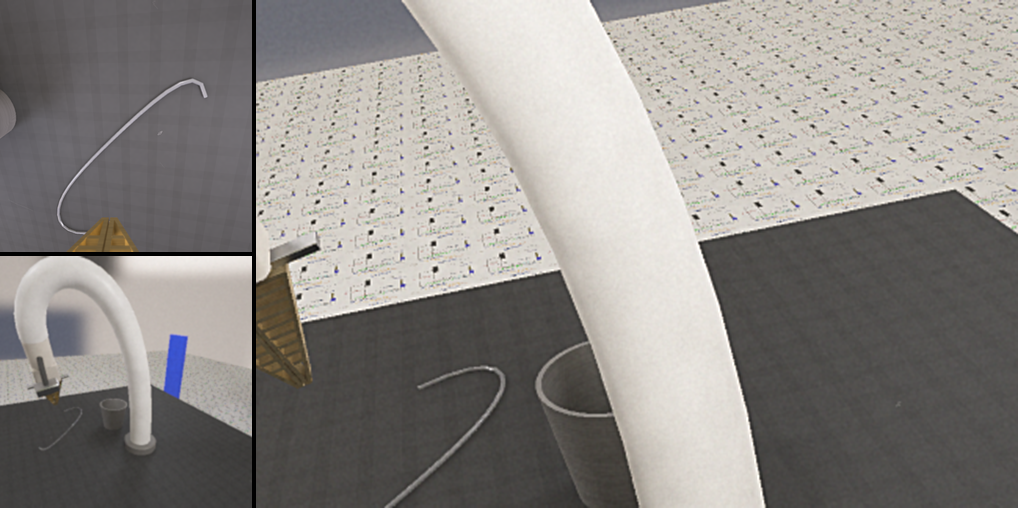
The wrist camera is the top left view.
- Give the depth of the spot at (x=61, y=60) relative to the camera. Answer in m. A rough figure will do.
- 0.18 m.
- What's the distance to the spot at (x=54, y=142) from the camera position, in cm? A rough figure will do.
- 21 cm.
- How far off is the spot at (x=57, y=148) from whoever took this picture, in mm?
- 215 mm.
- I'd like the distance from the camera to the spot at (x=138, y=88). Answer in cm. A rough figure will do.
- 17 cm.
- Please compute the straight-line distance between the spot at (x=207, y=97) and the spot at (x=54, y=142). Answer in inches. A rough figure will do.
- 7 in.
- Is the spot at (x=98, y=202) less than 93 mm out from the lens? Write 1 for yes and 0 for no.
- 0
